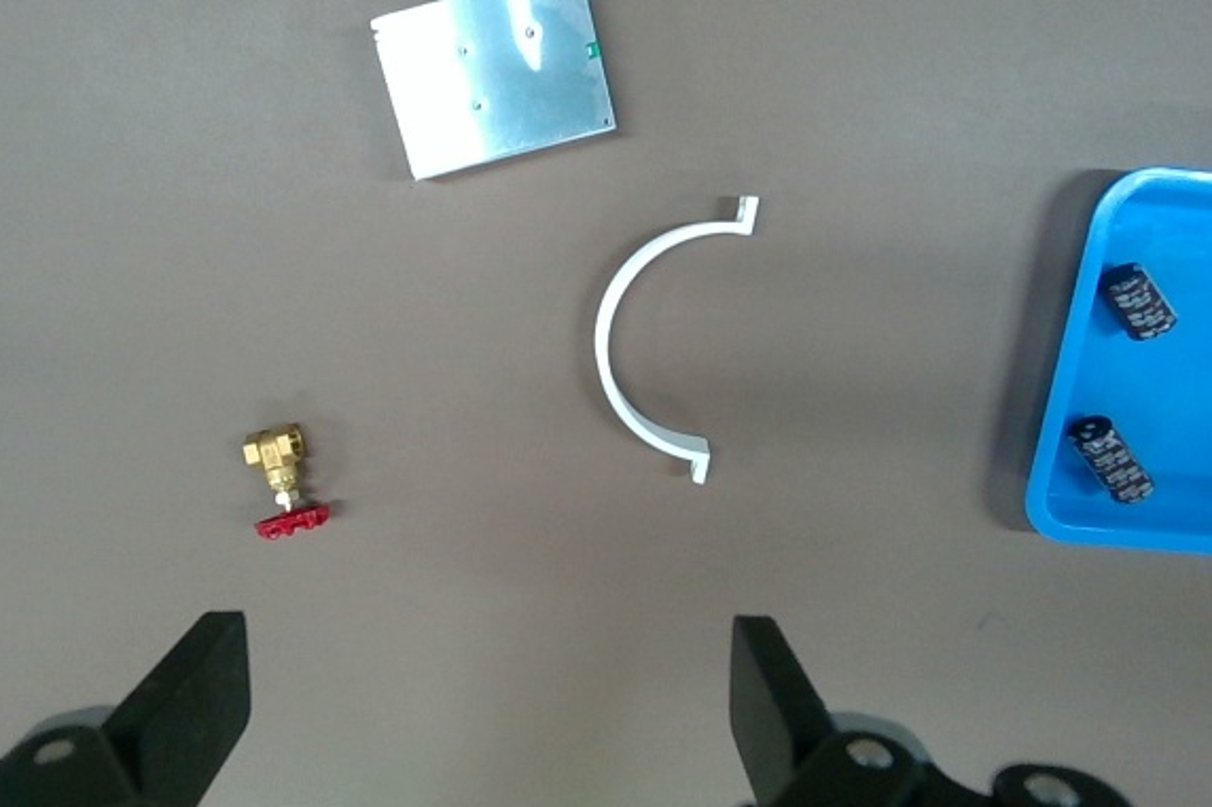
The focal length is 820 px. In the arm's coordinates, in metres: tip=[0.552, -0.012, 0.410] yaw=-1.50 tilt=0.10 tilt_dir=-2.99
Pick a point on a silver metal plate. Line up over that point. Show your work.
Silver metal plate: pixel (494, 70)
Spot straight below the gripper: (520, 325)
Gap right in the picture ≈ -0.012 m
Gap up in the picture ≈ 0.165 m
Picture right, in the arm's axes = (cos(yaw), sin(yaw)) = (cos(-1.50), sin(-1.50)) = (0.071, -0.997)
Picture up, in the arm's axes = (-sin(yaw), cos(yaw)) = (0.997, 0.071)
Move = gap right × picture right + gap up × picture up = -0.012 × (0.071, -0.997) + 0.165 × (0.997, 0.071) = (0.164, 0.024) m
Goal = tip + move = (0.552, -0.012) + (0.164, 0.024) = (0.716, 0.012) m
Length of the move = √(0.164² + 0.024²) = 0.166 m
Lined up before the move (within 0.02 m)? 0.166 ≥ 0.02, so no
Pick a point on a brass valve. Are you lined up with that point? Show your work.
Brass valve: pixel (276, 447)
Spot straight below the gripper: (520, 325)
Gap right in the picture ≈ -0.172 m
Gap up in the picture ≈ -0.080 m
Picture right, in the arm's axes = (cos(yaw), sin(yaw)) = (cos(-1.50), sin(-1.50)) = (0.071, -0.997)
Picture up, in the arm's axes = (-sin(yaw), cos(yaw)) = (0.997, 0.071)
Move = gap right × picture right + gap up × picture up = -0.172 × (0.071, -0.997) + (-0.080) × (0.997, 0.071) = (-0.092, 0.166) m
Goal = tip + move = (0.552, -0.012) + (-0.092, 0.166) = (0.460, 0.154) m
Length of the move = √((-0.092)² + 0.166²) = 0.190 m
Lined up (within 0.02 m)? 0.190 ≥ 0.02, so no
